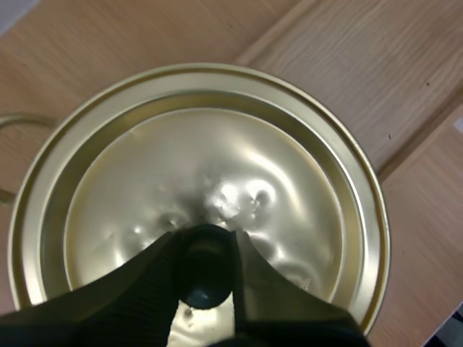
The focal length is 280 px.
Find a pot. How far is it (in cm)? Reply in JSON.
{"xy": [189, 144], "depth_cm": 14.3}
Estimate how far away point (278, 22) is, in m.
0.22
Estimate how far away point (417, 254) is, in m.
0.26
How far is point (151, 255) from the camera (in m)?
0.10
